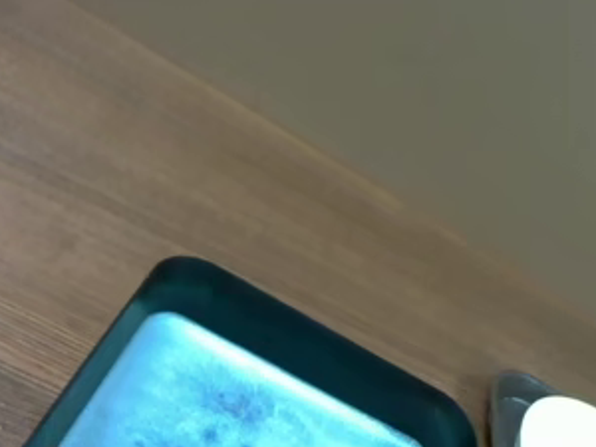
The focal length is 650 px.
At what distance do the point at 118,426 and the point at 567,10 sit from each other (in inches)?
18.89

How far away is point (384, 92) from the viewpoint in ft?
1.941

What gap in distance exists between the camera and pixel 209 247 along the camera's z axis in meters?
0.415

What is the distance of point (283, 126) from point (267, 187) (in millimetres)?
124

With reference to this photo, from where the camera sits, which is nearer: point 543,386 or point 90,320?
point 90,320

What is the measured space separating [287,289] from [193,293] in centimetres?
10.0

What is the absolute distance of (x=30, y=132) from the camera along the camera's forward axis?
1.370 ft

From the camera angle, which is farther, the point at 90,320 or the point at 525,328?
the point at 525,328

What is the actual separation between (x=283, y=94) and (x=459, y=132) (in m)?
0.168

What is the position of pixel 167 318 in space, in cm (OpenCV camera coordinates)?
(-6.3, 4.8, 33.3)

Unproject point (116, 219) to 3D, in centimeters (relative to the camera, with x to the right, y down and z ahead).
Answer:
(-10.2, -0.2, 39.2)

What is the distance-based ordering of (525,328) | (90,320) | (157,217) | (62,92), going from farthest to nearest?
1. (525,328)
2. (62,92)
3. (157,217)
4. (90,320)

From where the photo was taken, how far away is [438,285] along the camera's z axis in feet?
1.744

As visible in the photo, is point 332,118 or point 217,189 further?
point 332,118

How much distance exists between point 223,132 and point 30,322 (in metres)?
0.275

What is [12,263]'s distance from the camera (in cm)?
32.8

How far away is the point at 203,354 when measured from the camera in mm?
330

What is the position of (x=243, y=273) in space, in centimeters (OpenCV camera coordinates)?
(-3.2, 3.1, 41.2)

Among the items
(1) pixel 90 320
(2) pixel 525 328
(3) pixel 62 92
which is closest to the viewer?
(1) pixel 90 320

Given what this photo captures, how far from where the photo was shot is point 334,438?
32.7cm

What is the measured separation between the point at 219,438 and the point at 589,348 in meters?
0.435

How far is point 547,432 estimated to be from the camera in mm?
408

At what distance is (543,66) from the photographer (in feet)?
1.832
